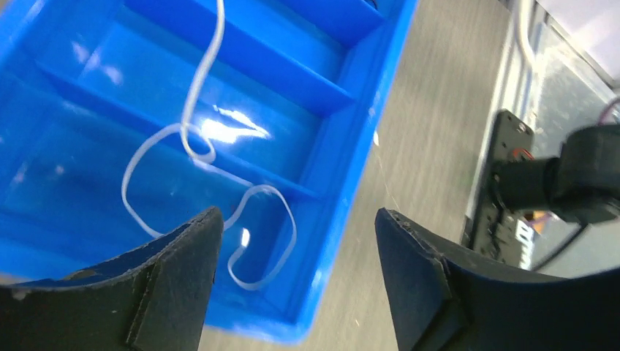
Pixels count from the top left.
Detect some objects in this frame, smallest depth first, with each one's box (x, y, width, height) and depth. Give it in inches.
blue plastic divided tray: [0, 0, 417, 343], 10.8 in
white cable: [515, 0, 21, 70], 18.0 in

